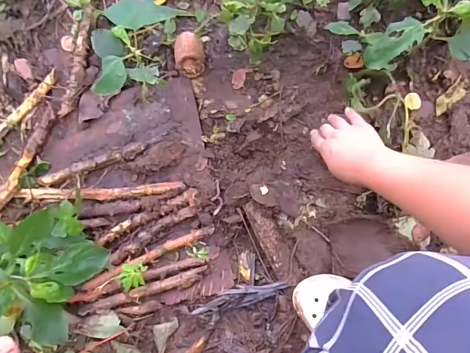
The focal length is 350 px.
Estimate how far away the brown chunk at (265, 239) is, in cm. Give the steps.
Endpoints: (249, 201), (288, 276)
Real span ≈ 15.0 cm
Span in the image = √((288 − 249)² + (276 − 201)²) = 85 px
Distance from the camera = focal length × real span ÷ span in the image = 350 × 15.0 ÷ 85 = 61.8 cm
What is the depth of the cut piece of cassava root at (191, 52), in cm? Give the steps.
Endpoints: (188, 31), (191, 78)
Real span ≈ 9.2 cm
Span in the image = √((191 − 188)² + (78 − 31)²) = 47 px
Distance from the camera = focal length × real span ÷ span in the image = 350 × 9.2 ÷ 47 = 68.5 cm
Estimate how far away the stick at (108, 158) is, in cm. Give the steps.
Endpoints: (38, 183), (163, 138)
Real span ≈ 25.1 cm
Span in the image = √((163 − 38)² + (183 − 138)²) = 133 px
Distance from the camera = focal length × real span ÷ span in the image = 350 × 25.1 ÷ 133 = 66.1 cm
